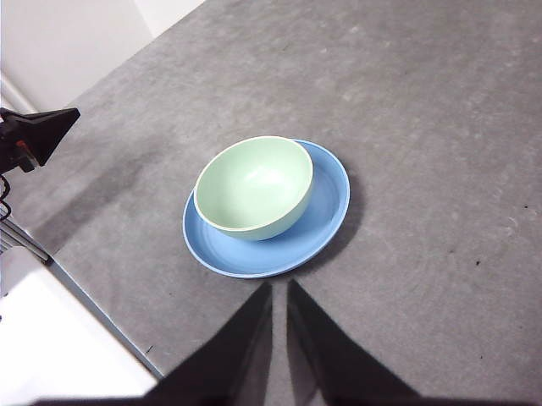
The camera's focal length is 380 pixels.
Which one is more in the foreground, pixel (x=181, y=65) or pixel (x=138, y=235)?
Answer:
pixel (x=138, y=235)
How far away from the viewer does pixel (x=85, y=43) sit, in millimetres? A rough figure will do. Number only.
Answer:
1348
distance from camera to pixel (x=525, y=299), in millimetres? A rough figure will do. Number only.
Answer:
326
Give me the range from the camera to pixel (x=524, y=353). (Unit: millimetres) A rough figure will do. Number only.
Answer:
302
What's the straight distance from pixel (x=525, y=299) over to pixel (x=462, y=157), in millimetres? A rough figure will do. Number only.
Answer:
170
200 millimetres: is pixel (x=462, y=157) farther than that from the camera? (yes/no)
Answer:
yes
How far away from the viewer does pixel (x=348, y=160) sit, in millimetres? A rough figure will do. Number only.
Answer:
477
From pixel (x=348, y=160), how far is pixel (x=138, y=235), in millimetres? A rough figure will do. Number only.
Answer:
284
